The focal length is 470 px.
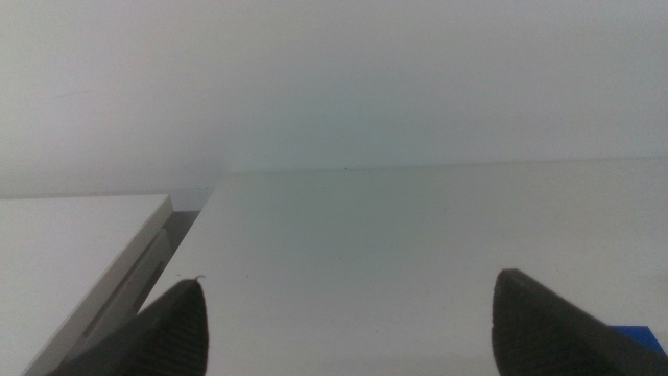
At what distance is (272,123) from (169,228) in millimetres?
190

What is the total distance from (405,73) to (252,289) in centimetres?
32.4

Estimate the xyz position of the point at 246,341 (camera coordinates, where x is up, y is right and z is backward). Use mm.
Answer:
(-119, -68, -371)

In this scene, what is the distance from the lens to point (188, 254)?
0.489m

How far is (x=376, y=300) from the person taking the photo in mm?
402

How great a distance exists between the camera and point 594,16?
54.3cm

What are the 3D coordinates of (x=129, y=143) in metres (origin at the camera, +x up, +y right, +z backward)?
(0.061, -0.277, -0.647)

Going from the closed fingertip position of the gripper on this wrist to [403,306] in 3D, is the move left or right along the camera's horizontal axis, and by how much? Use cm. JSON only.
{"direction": "right", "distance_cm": 5.4}

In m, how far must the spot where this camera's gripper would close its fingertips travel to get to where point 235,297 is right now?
0.320

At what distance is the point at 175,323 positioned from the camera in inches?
3.96

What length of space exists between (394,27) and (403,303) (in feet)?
1.080

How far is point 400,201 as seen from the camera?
22.11 inches

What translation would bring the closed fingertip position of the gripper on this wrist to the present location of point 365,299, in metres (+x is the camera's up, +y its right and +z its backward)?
(-0.064, 0.024, -0.285)

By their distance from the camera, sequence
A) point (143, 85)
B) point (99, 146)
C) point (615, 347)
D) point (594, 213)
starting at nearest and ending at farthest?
point (615, 347), point (594, 213), point (143, 85), point (99, 146)

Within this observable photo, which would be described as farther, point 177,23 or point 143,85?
point 143,85

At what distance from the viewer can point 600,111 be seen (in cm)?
59.5

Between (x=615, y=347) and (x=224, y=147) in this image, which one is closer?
(x=615, y=347)

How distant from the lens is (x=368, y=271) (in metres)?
0.440

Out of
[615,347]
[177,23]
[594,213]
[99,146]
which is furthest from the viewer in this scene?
[99,146]

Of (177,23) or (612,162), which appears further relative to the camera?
(612,162)

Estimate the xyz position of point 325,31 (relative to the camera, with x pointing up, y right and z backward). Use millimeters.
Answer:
(187, -10, -565)

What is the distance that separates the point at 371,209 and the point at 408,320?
0.188 m

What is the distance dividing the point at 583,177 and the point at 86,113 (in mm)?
642

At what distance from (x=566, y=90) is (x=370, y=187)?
26.8 centimetres

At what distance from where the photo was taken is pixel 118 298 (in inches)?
18.44

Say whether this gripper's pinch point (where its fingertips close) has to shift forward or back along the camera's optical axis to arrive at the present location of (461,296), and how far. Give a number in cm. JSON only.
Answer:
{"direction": "forward", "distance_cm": 28.2}

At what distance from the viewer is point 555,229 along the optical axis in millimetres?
485
